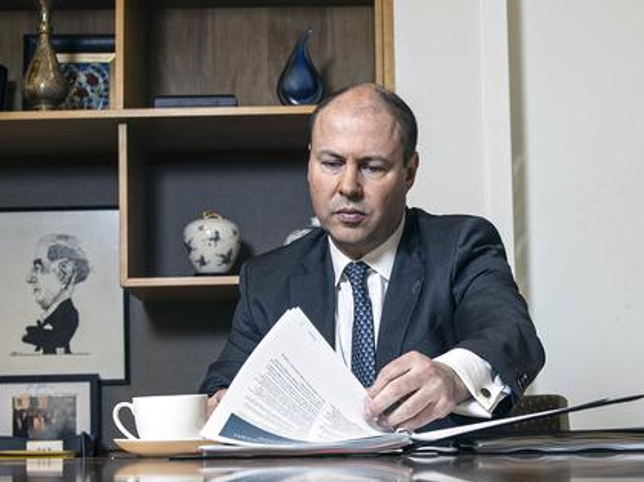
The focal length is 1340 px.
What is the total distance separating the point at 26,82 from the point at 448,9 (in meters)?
1.02

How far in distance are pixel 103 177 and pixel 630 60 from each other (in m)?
1.39

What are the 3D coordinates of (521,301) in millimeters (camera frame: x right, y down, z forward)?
(334, 101, 2231)

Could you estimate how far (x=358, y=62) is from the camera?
3.45 m

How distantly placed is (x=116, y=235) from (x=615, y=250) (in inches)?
50.1

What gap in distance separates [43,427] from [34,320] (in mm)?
274

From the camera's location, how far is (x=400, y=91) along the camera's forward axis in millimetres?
3145

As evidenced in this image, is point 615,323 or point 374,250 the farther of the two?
point 615,323

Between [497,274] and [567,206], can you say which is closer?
[497,274]

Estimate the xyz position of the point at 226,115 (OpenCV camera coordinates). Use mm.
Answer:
(-218, -286, 3054)

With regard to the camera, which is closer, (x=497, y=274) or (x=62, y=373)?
(x=497, y=274)

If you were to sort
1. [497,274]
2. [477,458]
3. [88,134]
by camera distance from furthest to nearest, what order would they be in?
1. [88,134]
2. [497,274]
3. [477,458]

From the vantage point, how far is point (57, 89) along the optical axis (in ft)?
10.4

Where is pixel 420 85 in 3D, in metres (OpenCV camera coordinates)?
(0.23, -0.37, 3.17)

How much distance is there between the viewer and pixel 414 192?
3.14 m

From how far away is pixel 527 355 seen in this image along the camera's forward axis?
2011 mm

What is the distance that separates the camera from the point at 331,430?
1381mm

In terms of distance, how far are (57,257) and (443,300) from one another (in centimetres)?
140

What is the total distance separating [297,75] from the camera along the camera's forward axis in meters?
3.20

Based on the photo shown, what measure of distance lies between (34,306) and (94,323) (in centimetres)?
16

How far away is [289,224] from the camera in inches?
135

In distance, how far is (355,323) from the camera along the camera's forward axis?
2.43m

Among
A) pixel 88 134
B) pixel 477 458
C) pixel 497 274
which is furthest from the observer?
pixel 88 134
